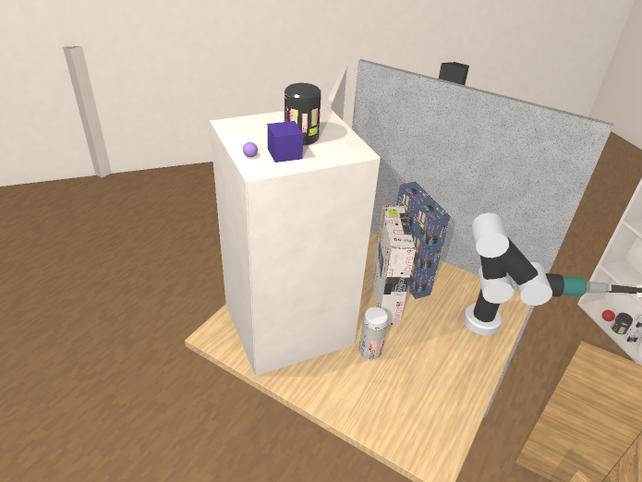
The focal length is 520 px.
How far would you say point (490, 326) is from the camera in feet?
4.78

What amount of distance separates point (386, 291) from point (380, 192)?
0.62m

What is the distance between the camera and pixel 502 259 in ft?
4.34

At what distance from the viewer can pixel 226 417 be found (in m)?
2.19

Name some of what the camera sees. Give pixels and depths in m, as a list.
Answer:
- cube (284, 141): 1.005 m
- box (424, 235): 1.452 m
- can (304, 109): 1.034 m
- jar (373, 332): 1.315 m

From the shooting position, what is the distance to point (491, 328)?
1.45 meters

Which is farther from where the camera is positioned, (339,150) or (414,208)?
(414,208)

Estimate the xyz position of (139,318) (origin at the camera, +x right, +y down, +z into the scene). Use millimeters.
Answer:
(-917, 391, 2610)

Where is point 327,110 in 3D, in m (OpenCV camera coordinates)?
(0.016, -0.312, 1.234)

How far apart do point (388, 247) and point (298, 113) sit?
475mm

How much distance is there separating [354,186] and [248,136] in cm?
25.2

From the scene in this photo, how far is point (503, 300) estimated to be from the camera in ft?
4.57

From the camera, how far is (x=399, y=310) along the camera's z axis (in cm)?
145.3

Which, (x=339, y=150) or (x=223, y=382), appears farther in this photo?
(x=223, y=382)

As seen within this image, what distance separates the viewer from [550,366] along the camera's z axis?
2.50 meters

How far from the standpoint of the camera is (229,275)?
4.441 feet

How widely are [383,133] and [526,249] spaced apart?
62.4cm
